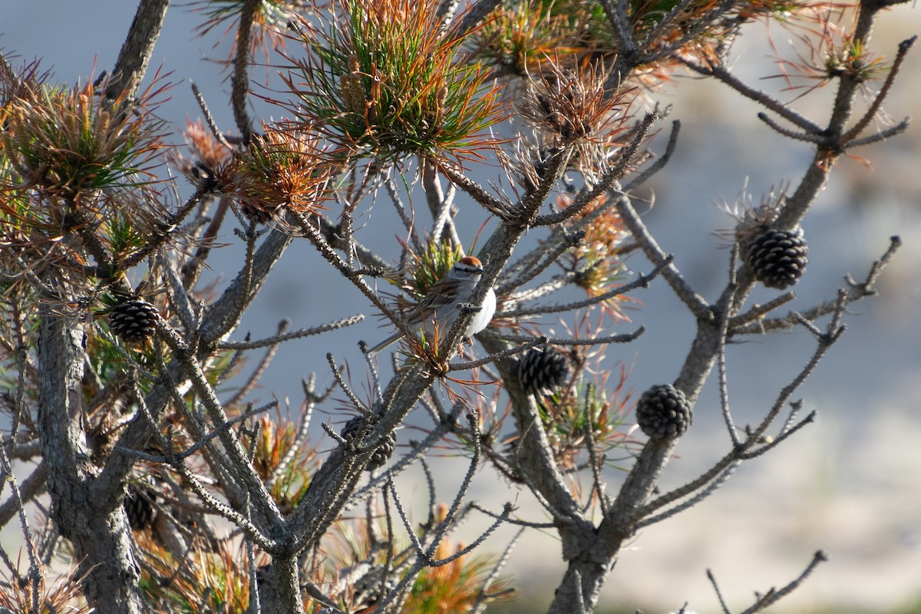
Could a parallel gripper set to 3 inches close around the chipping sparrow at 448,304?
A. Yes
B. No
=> A
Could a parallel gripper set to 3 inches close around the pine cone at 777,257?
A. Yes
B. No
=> A
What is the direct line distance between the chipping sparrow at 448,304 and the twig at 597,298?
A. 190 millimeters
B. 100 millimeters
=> A
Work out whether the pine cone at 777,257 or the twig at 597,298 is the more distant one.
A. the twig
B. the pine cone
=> B
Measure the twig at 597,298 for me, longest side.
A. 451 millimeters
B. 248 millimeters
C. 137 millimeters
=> C
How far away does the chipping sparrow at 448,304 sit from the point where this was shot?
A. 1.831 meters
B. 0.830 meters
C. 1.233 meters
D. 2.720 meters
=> C
